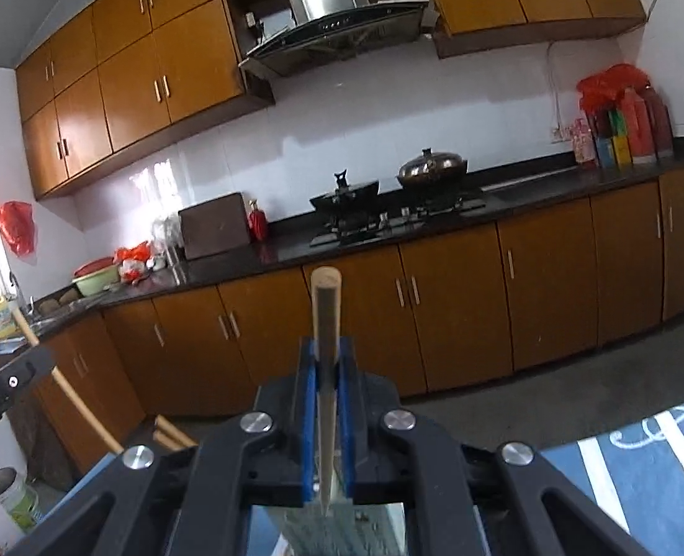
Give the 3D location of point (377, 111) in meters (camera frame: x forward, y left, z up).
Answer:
(1.750, -0.179, 0.816)

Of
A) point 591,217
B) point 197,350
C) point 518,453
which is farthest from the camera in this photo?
point 197,350

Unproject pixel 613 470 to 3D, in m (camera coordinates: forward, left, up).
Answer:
(0.340, -0.339, -0.245)

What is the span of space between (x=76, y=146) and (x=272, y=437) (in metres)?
2.267

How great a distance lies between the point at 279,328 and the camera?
1536mm

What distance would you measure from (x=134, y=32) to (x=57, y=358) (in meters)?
1.628

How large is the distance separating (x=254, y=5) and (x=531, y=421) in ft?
7.719

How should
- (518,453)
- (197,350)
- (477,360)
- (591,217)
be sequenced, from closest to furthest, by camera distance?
1. (518,453)
2. (591,217)
3. (477,360)
4. (197,350)

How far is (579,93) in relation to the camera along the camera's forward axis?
1542 mm

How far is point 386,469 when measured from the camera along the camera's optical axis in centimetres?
6.9

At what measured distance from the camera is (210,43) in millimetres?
1401

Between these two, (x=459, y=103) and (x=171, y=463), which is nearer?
(x=171, y=463)

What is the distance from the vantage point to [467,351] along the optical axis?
1.467 m

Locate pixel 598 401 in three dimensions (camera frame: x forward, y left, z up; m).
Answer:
(1.163, -0.979, -0.486)

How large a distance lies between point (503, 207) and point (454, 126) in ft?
2.144

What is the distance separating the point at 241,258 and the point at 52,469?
1463mm

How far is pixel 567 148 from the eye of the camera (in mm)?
1647

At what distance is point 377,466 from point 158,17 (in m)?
2.049

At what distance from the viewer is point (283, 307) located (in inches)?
59.23

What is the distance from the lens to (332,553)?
0.338m

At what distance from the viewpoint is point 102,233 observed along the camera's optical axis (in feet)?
7.196

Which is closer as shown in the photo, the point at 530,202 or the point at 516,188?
the point at 530,202

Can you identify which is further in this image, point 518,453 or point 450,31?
point 450,31
